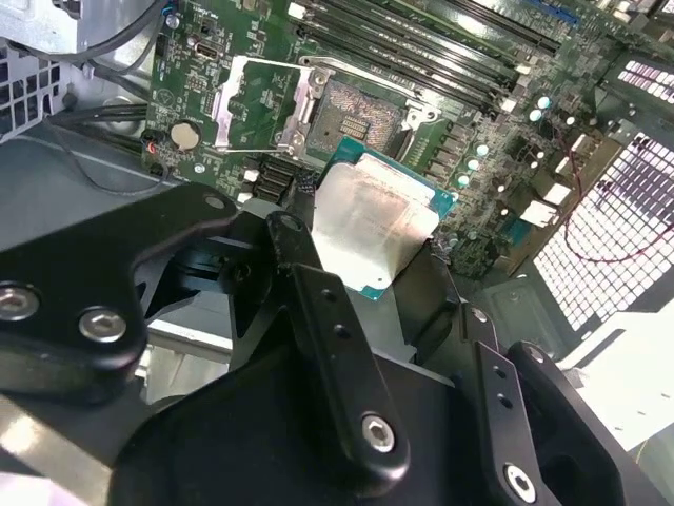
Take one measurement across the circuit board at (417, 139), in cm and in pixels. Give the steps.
True size ≈ 32.0 cm
Endpoints: (144, 139), (600, 139)
Size in the image = 600 - 144 = 456 px
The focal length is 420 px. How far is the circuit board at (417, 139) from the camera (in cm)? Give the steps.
Depth = focal length × true size / size in the image = 420 × 32.0 / 456 = 29.5 cm
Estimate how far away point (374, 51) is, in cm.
27.0
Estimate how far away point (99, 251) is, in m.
0.071
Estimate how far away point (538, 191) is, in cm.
30.9
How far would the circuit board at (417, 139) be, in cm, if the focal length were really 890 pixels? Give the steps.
Depth = focal length × true size / size in the image = 890 × 32.0 / 456 = 62.5 cm
